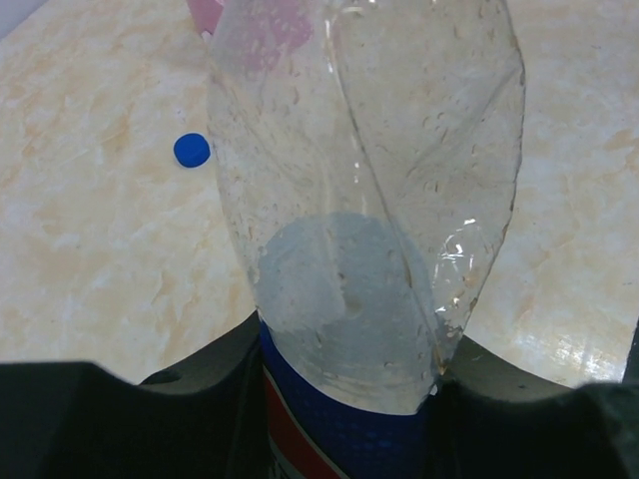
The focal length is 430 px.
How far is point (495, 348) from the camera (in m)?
0.275
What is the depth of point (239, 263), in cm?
32.8
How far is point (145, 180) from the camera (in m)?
0.378
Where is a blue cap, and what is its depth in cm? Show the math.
Position in the image: (191, 149)
Endpoints: (176, 158), (207, 142)
Apparent span = √((207 - 176)² + (158 - 142)²) = 35 px
Actual span ≈ 3.0 cm
Distance = focal length × actual span / apparent span = 430 × 3.0 / 35 = 36.9 cm
